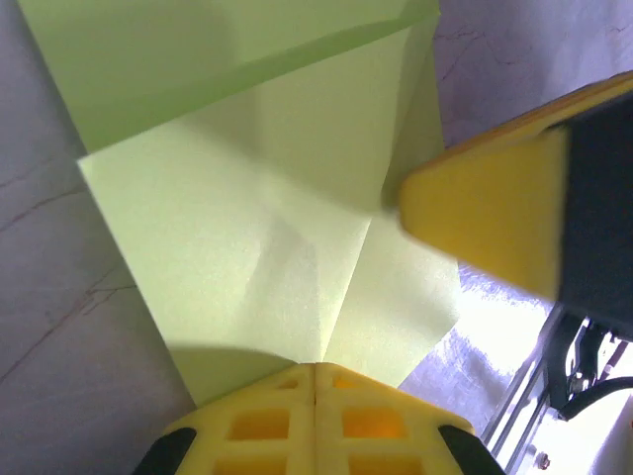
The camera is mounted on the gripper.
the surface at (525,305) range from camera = 191 millimeters.
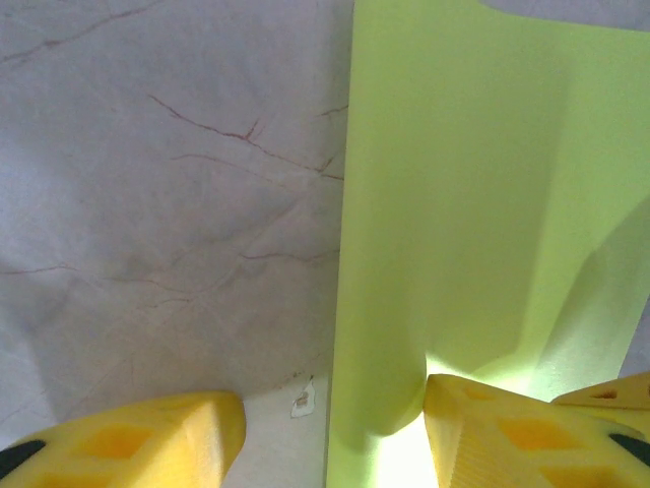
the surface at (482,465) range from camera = 62 millimeters.
